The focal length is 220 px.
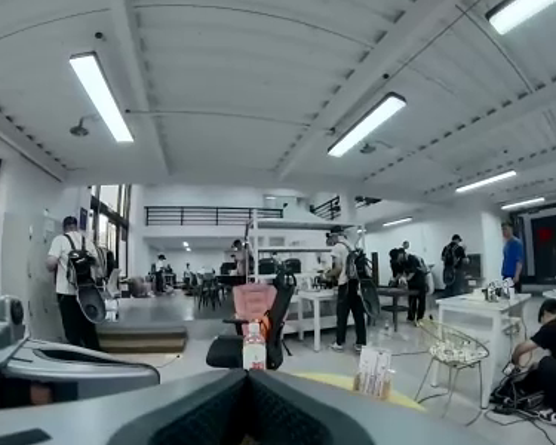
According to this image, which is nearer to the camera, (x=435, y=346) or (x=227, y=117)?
(x=435, y=346)

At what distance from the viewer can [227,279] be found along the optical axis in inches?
168.17

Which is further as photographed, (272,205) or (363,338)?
(272,205)

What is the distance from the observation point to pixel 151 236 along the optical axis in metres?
4.272

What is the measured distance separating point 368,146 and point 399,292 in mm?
2520

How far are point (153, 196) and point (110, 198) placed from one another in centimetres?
127.8

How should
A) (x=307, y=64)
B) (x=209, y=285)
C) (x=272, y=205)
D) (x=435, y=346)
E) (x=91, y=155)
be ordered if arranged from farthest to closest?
(x=272, y=205) > (x=209, y=285) > (x=91, y=155) > (x=307, y=64) > (x=435, y=346)

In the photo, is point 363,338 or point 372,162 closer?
point 363,338

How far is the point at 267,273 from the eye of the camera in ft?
10.774

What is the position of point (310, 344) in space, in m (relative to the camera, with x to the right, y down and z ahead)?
(0.494, 1.709, 2.869)

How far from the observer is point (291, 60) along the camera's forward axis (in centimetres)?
190.9

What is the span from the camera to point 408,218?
16.313 ft

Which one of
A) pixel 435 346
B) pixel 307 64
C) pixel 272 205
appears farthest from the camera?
pixel 272 205

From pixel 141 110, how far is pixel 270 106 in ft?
4.588

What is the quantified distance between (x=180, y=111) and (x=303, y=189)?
8.552 feet

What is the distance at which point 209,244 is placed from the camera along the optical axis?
467.1cm

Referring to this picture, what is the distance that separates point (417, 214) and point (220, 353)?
531.8 cm

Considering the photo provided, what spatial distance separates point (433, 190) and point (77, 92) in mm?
6536

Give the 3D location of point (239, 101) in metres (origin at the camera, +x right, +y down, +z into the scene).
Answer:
(-0.405, -1.367, 2.417)

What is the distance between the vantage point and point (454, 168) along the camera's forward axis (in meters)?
3.910

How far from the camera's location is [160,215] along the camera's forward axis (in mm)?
4456

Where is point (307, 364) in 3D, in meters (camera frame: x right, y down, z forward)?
(0.372, 1.596, 2.241)

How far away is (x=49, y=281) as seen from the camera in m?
2.038
